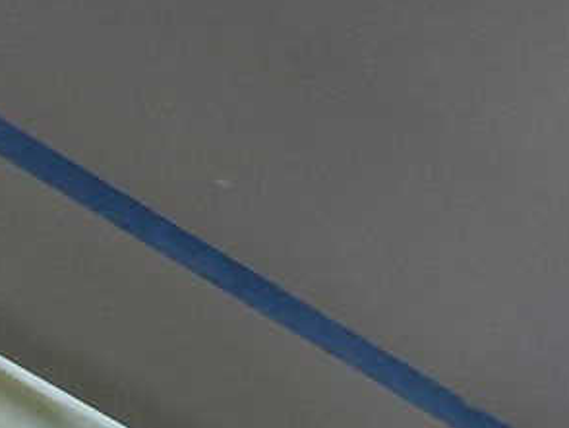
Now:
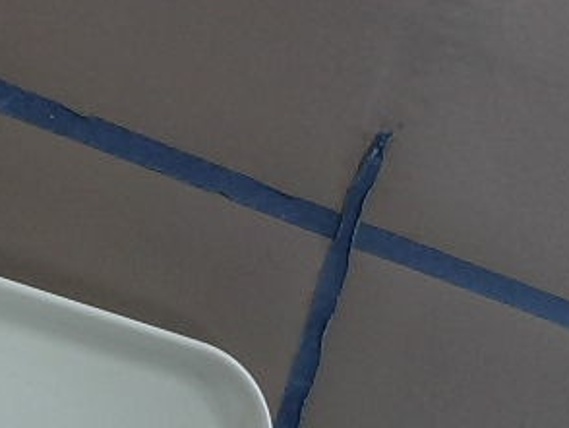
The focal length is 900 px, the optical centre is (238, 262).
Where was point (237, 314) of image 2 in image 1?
out of view
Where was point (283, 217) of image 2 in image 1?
out of view
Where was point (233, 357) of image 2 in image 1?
out of view
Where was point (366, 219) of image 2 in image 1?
out of view
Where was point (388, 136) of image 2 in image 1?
out of view
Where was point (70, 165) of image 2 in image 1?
out of view
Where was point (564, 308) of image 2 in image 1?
out of view
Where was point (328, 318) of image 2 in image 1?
out of view
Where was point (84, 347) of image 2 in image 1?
out of view
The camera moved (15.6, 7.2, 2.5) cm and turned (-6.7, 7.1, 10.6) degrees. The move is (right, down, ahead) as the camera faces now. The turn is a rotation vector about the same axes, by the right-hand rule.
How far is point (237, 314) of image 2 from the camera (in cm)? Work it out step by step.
Same point in image 1: out of view, so can't triangulate
Estimated depth ≈ 30.8 cm
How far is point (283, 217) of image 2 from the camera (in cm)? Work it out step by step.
Same point in image 1: out of view, so can't triangulate
Estimated depth ≈ 31.4 cm
